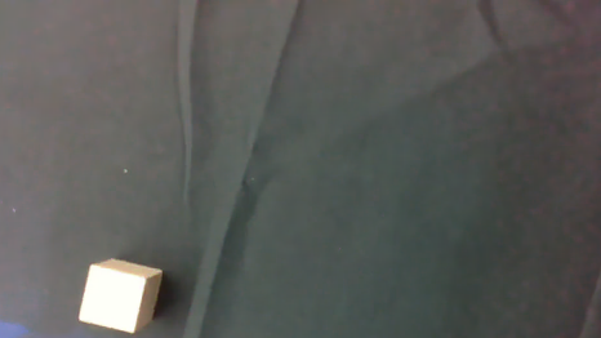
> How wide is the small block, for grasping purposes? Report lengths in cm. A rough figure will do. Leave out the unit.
4
